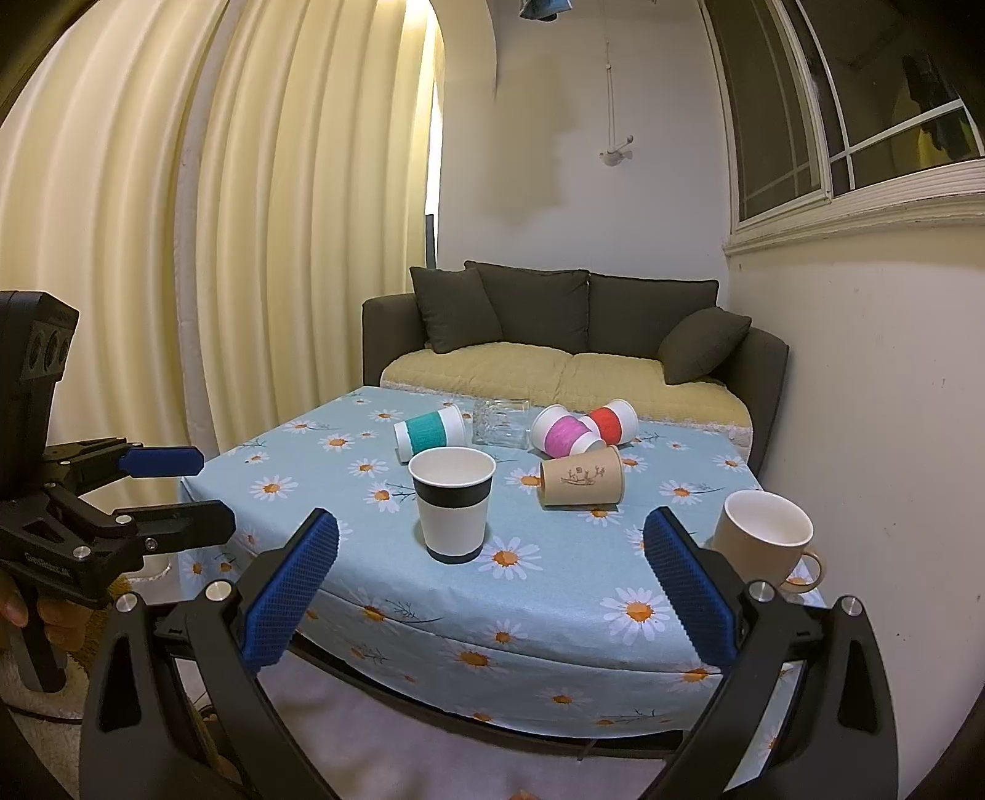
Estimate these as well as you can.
**Pulled directly away from the camera, would the beige mug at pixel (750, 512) lead the way ahead of the teal-sleeved cup at pixel (439, 429)?
(1) yes
(2) no**
2

**Would the lens need a shorter focus distance for the teal-sleeved cup at pixel (439, 429) than for the beige mug?
(1) no
(2) yes**
1

**From the middle of the image, which direction, right or left, should a sideways sweep go so that it meets the beige mug on its way to the border?
(1) right
(2) left**
1

**If a hand at the photo's centre reaches for the beige mug, does it go right or left?
(1) left
(2) right**
2

**From the camera's view, does putting your hand on the right side of the teal-sleeved cup at pixel (439, 429) and pushing move the teal-sleeved cup at pixel (439, 429) toward the brown paper cup at pixel (590, 479)?
(1) yes
(2) no**
2

**A guess about which side of the teal-sleeved cup at pixel (439, 429) the brown paper cup at pixel (590, 479) is on turned out incorrect. Which side was guessed, left or right?
(1) left
(2) right**
1

